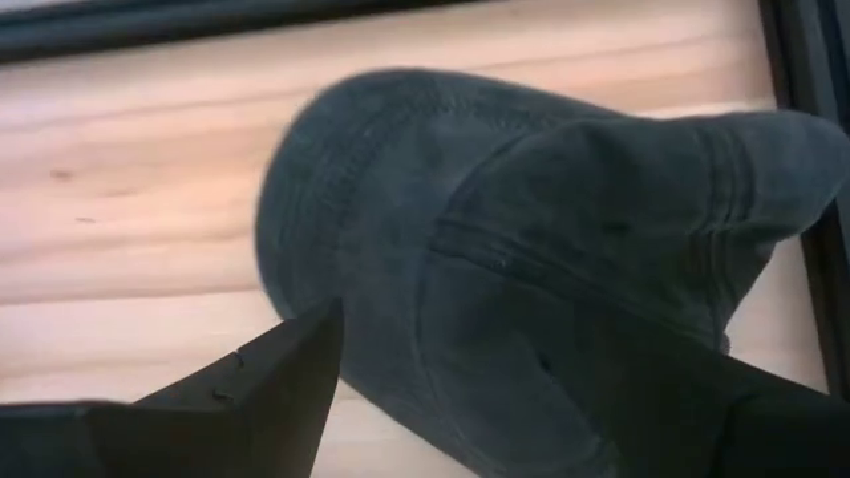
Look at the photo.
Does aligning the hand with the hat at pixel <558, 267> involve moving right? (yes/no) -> Yes.
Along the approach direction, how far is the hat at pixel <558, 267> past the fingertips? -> 5.0 cm.
